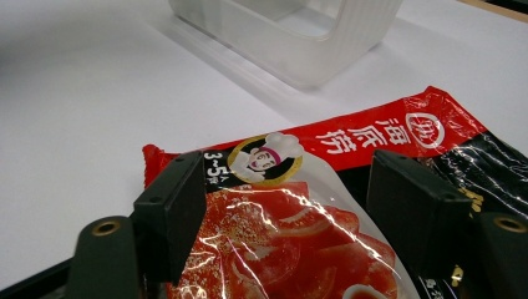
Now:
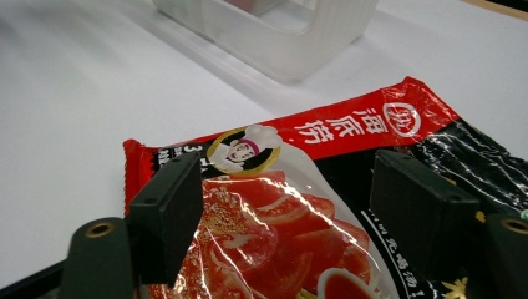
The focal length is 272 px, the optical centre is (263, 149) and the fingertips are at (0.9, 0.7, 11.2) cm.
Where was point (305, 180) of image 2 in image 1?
[328, 191]
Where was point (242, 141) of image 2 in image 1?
[262, 149]
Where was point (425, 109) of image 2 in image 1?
[449, 120]
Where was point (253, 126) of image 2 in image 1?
[274, 134]
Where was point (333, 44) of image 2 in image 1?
[352, 51]
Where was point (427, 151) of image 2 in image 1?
[451, 163]
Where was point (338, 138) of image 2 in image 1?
[360, 149]
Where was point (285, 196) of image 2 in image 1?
[308, 208]
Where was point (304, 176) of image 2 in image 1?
[327, 187]
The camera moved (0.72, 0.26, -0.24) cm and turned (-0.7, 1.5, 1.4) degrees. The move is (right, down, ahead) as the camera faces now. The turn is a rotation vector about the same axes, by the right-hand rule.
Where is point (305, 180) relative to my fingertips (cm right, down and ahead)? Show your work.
Same point in image 1: (328, 191)
Lens distortion: small
Without the rotation = (328, 191) rotated by (0.7, -1.5, -1.4) degrees = (321, 186)
Disparity in x = 321 - 305 = 16 px
Pixels from centre = 321 - 263 = 58 px
Depth = (focal length · move right - pixels from centre · move ahead) / disparity = (272 · 0.72 - 58 · (-0.24)) / 16 = (195.84 - (-13.92)) / 16 = 209.76 / 16 = 13.1 cm
Right of the camera = (x - centre x) · depth / focal length = (305 - 263) · 13.1 / 272 = 2.0 cm
Down from the camera = (y - centre y) · depth / focal length = (180 - 149) · 13.1 / 272 = 1.5 cm
From the fingertips = (right, down, depth) - fingertips = (2.0, 1.5, 13.1) - (0.9, 0.7, 11.2) = (1.1, 0.8, 1.9) cm
If I closed now, would that point be between the fingertips? no
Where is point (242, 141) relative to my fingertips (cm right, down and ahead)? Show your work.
Same point in image 1: (262, 149)
Lens distortion: small
Without the rotation = (262, 149) rotated by (0.7, -1.5, -1.4) degrees = (255, 146)
Disparity in x = 255 - 242 = 13 px
Pixels from centre = 255 - 263 = -8 px
Depth = (focal length · move right - pixels from centre · move ahead) / disparity = (272 · 0.72 - (-8) · (-0.24)) / 13 = (195.84 - 1.92) / 13 = 193.92 / 13 = 14.9 cm
Right of the camera = (x - centre x) · depth / focal length = (242 - 263) · 14.9 / 272 = -1.2 cm
Down from the camera = (y - centre y) · depth / focal length = (141 - 149) · 14.9 / 272 = -0.4 cm
From the fingertips = (right, down, depth) - fingertips = (-1.2, -0.4, 14.9) - (0.9, 0.7, 11.2) = (-2.1, -1.1, 3.7) cm
If I closed now, would that point be between the fingertips? no
